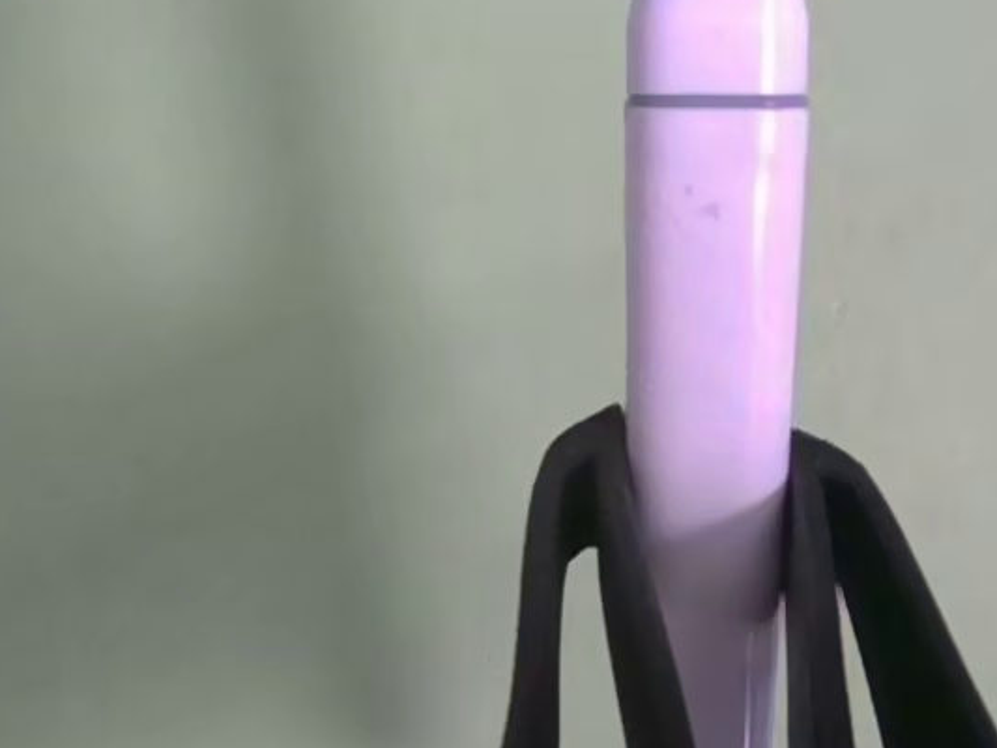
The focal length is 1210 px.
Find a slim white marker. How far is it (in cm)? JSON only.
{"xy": [715, 257], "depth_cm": 10.3}
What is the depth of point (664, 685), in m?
0.090
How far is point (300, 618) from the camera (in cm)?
21.2
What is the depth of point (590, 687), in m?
0.219
